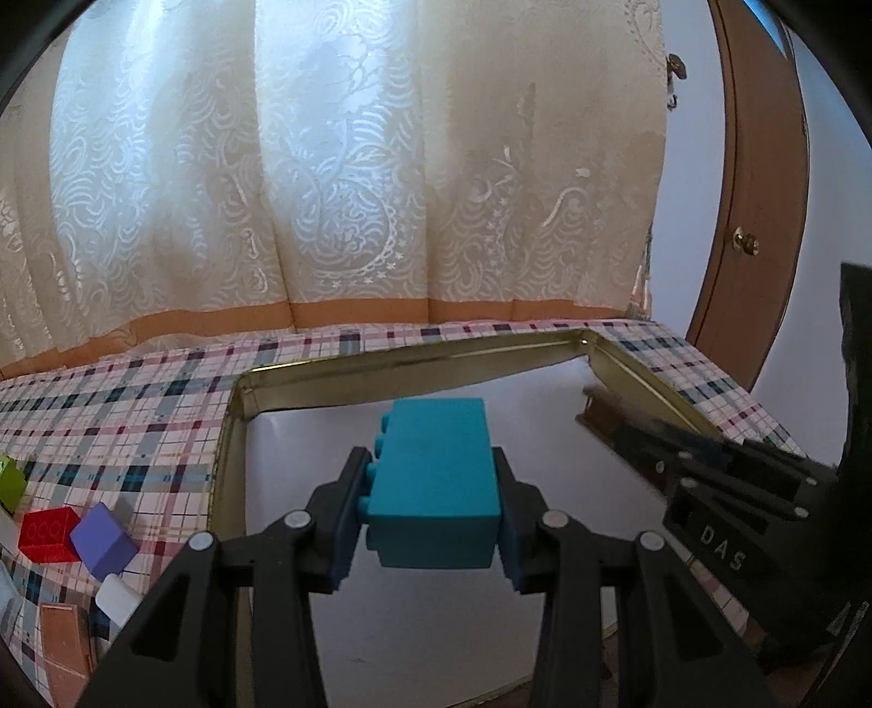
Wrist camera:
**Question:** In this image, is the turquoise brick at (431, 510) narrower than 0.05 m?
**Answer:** yes

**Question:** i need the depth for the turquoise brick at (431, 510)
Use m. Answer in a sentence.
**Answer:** In this image, the depth of the turquoise brick at (431, 510) is roughly 0.088 m.

